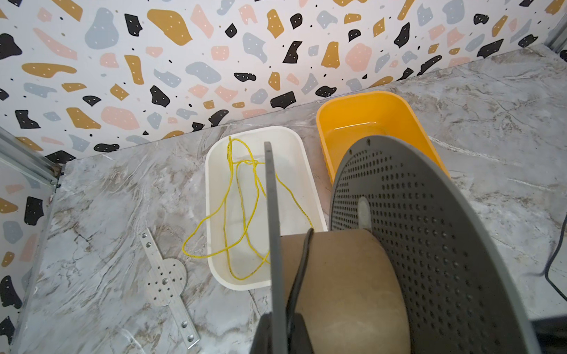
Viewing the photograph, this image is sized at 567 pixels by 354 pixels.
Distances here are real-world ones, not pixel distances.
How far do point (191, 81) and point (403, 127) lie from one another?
1.314 feet

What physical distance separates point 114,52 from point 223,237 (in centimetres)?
32.6

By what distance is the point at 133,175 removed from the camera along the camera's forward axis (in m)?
0.471

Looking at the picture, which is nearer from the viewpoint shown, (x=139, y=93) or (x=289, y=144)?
(x=289, y=144)

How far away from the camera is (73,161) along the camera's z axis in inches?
19.85

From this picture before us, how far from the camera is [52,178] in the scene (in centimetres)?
50.5

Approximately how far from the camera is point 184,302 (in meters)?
0.337

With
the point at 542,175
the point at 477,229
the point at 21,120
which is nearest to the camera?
the point at 477,229

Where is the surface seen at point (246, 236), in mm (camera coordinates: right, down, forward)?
(-62, 93, 379)

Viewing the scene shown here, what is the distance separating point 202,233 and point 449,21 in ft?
2.032

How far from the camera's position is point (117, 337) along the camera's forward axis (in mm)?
321

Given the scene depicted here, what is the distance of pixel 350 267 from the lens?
11.6 cm

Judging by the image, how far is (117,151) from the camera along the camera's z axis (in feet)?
1.665

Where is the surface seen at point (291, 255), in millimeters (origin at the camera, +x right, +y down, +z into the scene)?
(4, 38, 118)

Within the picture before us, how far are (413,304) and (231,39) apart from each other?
17.59 inches

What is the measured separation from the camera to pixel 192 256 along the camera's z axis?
0.356 metres

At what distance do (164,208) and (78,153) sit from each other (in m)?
0.263

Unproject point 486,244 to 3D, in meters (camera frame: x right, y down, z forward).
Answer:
(0.061, 0.019, 0.069)

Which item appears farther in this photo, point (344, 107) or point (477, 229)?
point (344, 107)

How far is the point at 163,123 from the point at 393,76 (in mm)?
528

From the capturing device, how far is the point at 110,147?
20.58 inches

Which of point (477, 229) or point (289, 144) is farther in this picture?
point (289, 144)

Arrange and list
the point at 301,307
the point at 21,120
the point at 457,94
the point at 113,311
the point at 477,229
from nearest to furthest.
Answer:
the point at 477,229
the point at 301,307
the point at 113,311
the point at 21,120
the point at 457,94
